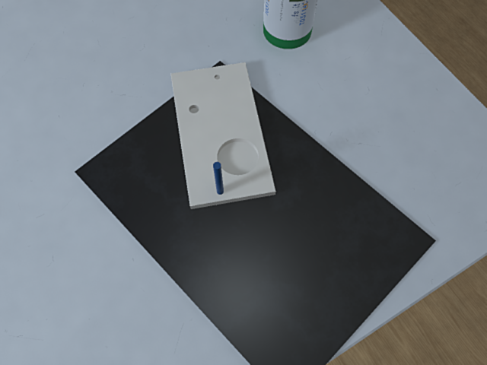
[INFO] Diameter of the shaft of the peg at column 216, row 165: 0.3 in
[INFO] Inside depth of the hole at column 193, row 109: 0.2 in
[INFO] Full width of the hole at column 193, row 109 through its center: 0.4 in
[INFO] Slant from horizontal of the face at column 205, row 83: 0°
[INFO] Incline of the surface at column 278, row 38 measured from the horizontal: 89°
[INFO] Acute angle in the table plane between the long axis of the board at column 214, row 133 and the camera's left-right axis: 80°
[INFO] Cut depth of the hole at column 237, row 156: 0.3 in
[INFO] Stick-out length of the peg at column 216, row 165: 2.2 in
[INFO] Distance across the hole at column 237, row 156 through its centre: 1.7 in
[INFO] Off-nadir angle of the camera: 25°
